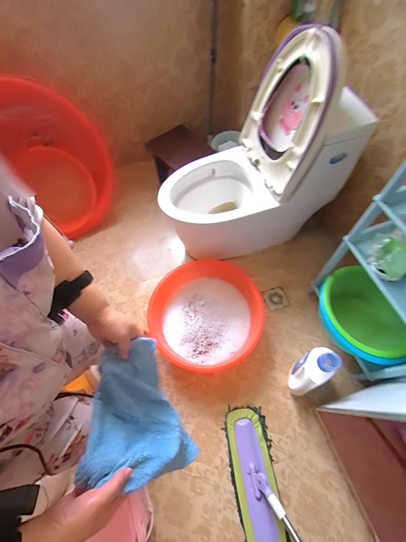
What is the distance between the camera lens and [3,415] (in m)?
0.238

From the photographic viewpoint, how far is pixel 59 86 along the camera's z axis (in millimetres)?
1206

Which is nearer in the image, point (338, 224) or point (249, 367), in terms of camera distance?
point (249, 367)

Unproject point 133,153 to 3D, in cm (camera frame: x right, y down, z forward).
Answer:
(-44.3, -75.2, 162.3)

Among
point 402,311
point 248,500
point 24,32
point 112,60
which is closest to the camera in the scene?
point 402,311

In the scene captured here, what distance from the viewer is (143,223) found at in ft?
5.106

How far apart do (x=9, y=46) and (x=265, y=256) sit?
1.486 m

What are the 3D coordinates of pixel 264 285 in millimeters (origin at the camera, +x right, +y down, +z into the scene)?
(325, 74, 1337)

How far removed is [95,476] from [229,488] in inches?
31.37

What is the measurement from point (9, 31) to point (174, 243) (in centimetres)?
111.4

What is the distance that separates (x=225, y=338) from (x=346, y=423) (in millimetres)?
618

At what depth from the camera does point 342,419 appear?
1.090 metres

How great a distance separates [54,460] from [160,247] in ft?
3.499

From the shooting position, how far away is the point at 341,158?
0.919 m

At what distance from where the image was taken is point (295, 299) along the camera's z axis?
51.11 inches

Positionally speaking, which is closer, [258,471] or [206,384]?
[258,471]

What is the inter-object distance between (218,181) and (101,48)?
0.823 metres

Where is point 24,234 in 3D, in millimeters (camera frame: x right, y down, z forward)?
(-202, -42, 288)

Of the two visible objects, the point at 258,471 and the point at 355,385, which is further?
the point at 355,385

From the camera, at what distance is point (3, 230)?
272mm

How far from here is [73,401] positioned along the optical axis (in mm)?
581

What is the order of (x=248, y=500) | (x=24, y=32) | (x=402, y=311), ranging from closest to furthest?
1. (x=402, y=311)
2. (x=248, y=500)
3. (x=24, y=32)

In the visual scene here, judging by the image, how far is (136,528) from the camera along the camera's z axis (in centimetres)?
73.4
